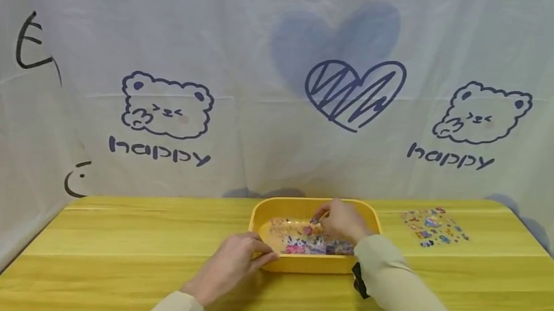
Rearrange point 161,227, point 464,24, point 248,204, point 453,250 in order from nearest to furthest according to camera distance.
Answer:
point 464,24 < point 453,250 < point 161,227 < point 248,204

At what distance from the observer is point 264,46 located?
1.881 feet

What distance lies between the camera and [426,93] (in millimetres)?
627

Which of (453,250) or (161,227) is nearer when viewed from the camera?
(453,250)

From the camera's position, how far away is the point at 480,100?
63.7 cm

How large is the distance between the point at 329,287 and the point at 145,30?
0.578 metres

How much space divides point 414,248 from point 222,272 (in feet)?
1.262

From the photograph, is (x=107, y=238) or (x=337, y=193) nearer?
(x=107, y=238)

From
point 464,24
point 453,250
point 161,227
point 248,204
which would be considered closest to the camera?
point 464,24

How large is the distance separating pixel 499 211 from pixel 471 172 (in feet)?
0.422

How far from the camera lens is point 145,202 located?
0.818 metres

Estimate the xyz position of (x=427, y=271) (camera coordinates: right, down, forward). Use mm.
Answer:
(275, 234, 622)

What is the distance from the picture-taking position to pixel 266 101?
2.129 ft

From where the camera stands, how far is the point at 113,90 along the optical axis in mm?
661

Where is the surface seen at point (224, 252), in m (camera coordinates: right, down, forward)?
(-0.076, 0.157, 0.529)

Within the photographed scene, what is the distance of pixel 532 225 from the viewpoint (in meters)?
0.706

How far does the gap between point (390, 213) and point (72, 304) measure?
61.5 cm

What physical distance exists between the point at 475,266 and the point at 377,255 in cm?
30.4

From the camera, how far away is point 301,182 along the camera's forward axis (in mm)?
791

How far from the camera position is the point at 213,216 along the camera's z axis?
0.776 metres

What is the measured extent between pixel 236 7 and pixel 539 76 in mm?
573

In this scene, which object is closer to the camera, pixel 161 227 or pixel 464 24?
pixel 464 24

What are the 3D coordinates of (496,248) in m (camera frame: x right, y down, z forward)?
(0.441, 0.207, 0.672)
